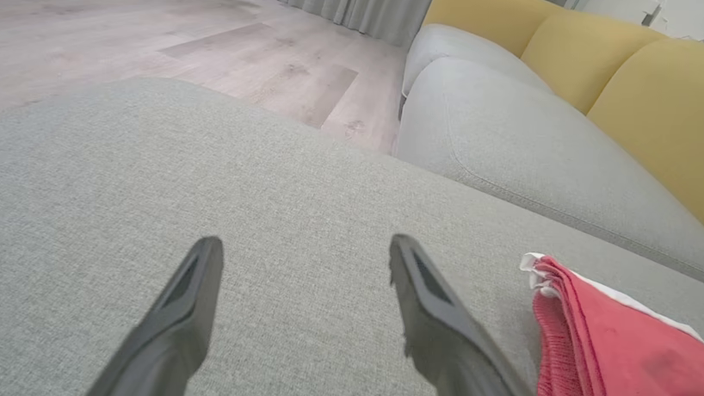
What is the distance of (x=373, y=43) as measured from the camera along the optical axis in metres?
3.398

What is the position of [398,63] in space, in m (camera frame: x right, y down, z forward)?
(0.312, -0.938, 3.028)

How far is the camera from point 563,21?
2310 millimetres

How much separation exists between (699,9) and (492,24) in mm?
1102

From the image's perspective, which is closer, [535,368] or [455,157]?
[535,368]

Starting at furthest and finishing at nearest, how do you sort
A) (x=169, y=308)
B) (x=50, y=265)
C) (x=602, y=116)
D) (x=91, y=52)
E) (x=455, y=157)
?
(x=602, y=116) > (x=91, y=52) > (x=455, y=157) > (x=50, y=265) > (x=169, y=308)

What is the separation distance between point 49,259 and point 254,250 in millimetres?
119

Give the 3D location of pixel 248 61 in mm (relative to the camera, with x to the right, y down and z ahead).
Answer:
(-474, -624, 1906)

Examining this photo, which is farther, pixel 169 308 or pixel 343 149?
pixel 343 149

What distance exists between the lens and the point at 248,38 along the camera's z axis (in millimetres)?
2241

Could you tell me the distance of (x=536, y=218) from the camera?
0.501 meters

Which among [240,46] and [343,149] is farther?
[240,46]

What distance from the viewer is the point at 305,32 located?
2915 mm

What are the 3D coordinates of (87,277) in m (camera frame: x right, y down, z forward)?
(-0.145, 0.044, 0.214)

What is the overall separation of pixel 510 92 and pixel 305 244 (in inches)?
42.40

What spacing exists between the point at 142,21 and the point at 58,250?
2.037 metres

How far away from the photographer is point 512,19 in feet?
8.818

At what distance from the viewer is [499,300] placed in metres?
0.318

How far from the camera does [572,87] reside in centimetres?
182.7

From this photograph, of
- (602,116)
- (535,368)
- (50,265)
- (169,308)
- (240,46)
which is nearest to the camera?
(169,308)

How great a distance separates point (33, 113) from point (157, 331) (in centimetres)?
38.2

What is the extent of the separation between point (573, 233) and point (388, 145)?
1.164 metres

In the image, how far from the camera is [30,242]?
22.0 centimetres
